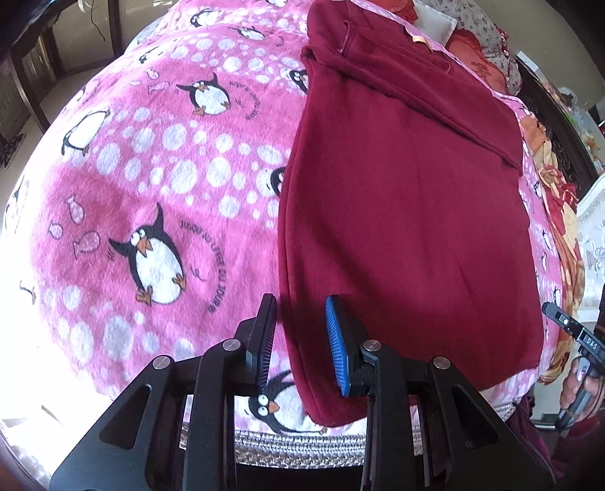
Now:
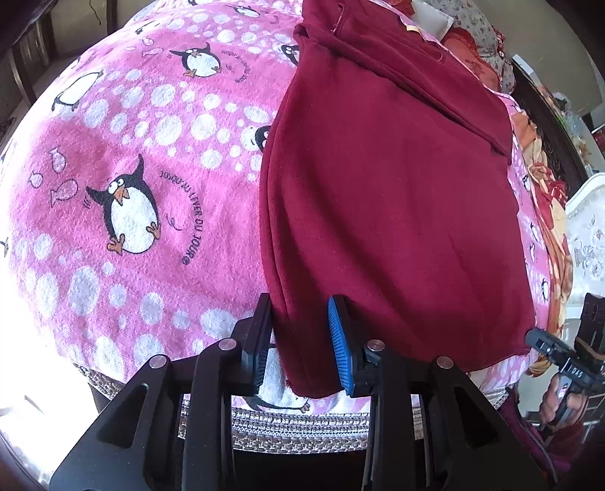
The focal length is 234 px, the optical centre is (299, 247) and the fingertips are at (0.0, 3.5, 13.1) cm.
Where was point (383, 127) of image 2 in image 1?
[396, 157]
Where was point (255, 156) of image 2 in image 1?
[271, 201]
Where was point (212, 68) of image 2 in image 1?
[221, 103]
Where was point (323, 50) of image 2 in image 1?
[332, 75]
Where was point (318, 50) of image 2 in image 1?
[327, 75]
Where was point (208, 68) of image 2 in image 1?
[217, 105]
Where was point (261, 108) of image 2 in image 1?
[274, 147]
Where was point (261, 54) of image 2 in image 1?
[269, 83]
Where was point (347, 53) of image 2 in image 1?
[356, 75]
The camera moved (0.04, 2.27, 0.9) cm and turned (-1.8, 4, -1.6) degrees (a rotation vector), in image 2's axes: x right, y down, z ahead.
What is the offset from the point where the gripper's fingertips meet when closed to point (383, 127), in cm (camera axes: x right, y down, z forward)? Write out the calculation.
Same point in image 1: (396, 157)
Lens distortion: too large to triangulate
Depth by eye ≈ 17.4 cm
Right of the camera ≈ 7.4 cm
Down from the camera ≈ -10.4 cm
From the fingertips = (right, down, depth) − fingertips = (7.4, -10.4, 17.4) − (0.0, 3.5, 13.1) = (7.4, -13.9, 4.3) cm
If I closed now, would that point be between the fingertips? no
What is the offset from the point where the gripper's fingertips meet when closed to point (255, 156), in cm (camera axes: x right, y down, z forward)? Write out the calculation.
Same point in image 1: (271, 201)
Lens distortion: too large to triangulate
Depth by eye ≈ 14.0 cm
Right of the camera ≈ -2.8 cm
Down from the camera ≈ -5.8 cm
From the fingertips = (right, down, depth) − fingertips = (-2.8, -5.8, 14.0) − (0.0, 3.5, 13.1) = (-2.8, -9.3, 0.9) cm
If I closed now, would that point be between the fingertips? no
